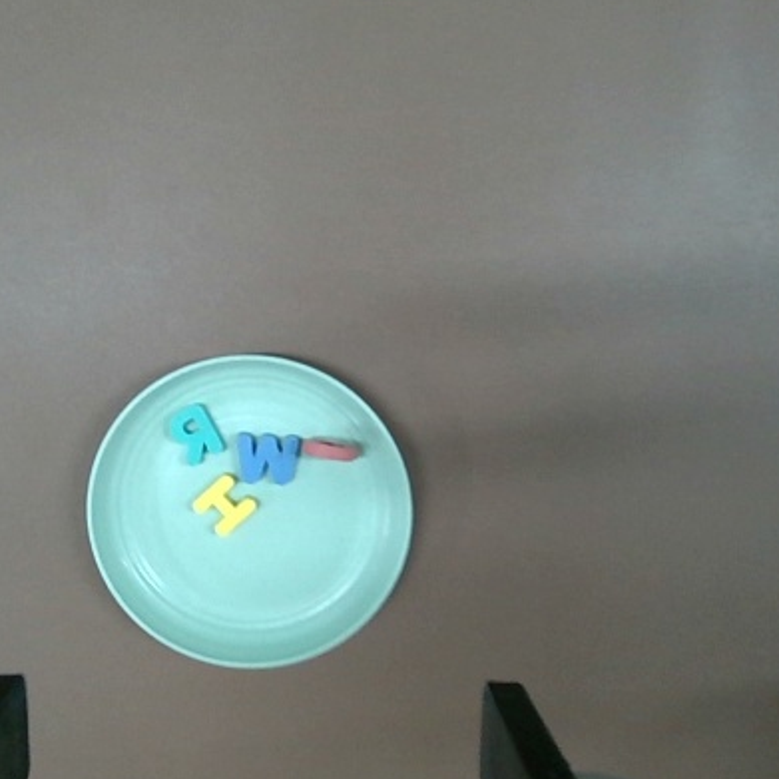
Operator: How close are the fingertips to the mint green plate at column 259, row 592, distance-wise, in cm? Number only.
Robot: 34.2
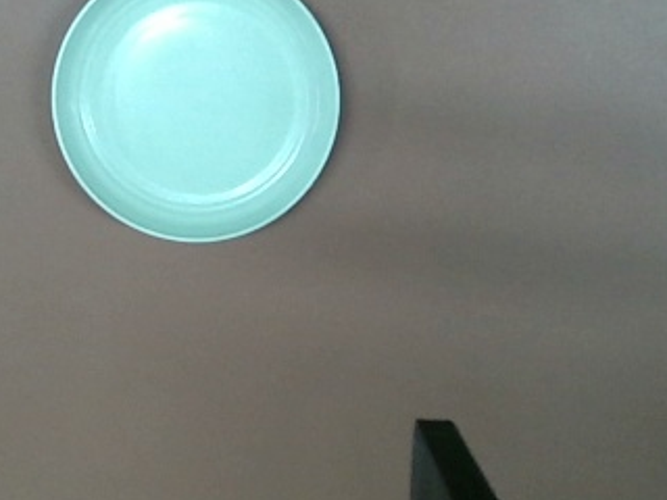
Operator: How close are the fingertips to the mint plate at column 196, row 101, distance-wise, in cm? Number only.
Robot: 42.8
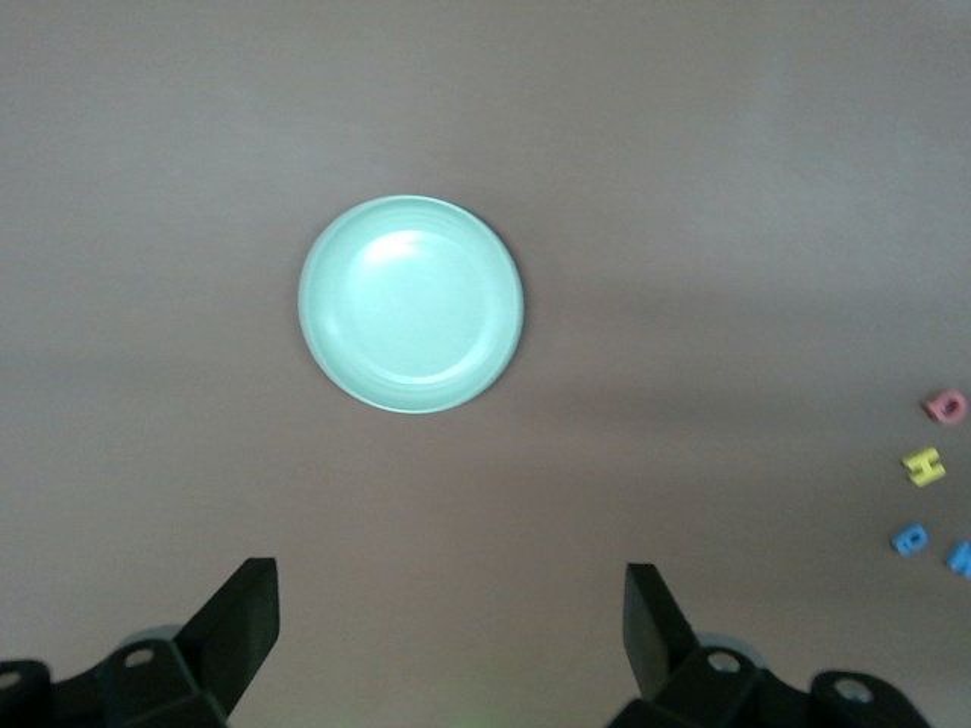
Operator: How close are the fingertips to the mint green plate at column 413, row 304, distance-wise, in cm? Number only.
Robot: 41.6
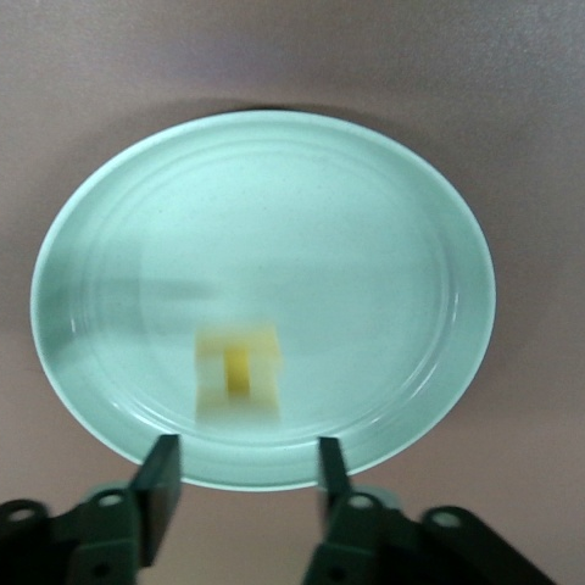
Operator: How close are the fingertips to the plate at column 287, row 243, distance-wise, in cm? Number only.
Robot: 9.7
